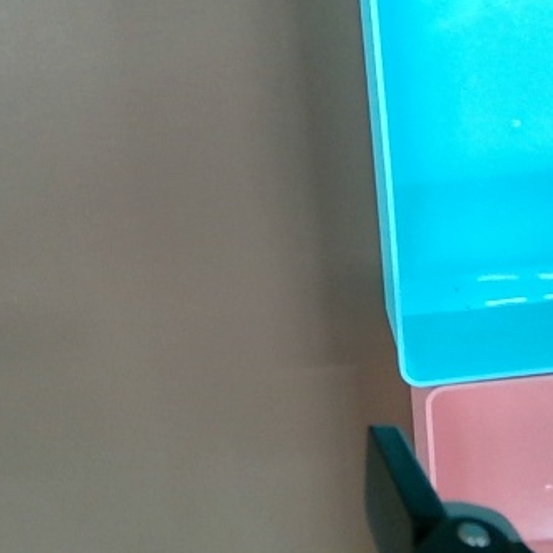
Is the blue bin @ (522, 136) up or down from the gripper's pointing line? up
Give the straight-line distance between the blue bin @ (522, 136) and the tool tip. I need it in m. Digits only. 0.435
